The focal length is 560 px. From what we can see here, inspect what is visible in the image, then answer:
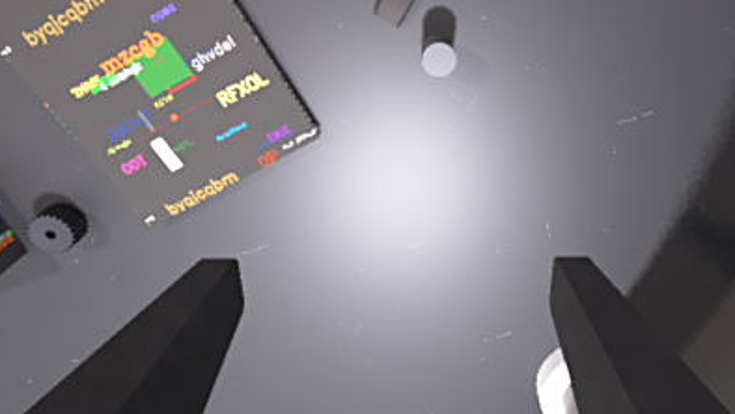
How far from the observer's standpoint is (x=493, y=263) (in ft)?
1.351

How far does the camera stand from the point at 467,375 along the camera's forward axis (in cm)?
46.2

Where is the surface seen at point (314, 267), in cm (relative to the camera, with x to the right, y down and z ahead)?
(-3.7, 4.4, 42.3)

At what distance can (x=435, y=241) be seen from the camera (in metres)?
0.406

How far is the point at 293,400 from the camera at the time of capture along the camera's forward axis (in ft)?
1.587

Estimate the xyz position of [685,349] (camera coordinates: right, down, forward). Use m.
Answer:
(0.304, 0.137, 0.508)

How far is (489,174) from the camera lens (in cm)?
37.9

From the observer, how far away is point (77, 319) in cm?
45.8

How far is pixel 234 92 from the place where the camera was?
1.165ft

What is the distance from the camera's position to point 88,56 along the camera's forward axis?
0.352 m
